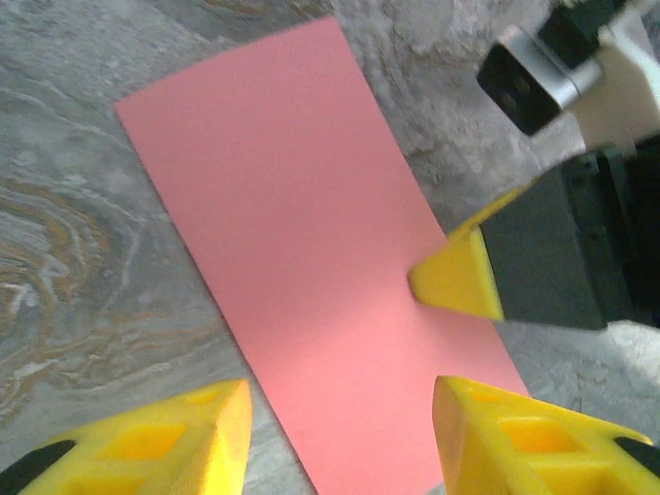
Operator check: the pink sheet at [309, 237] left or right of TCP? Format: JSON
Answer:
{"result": "left"}
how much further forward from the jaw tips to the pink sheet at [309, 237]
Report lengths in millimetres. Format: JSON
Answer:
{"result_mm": 100}
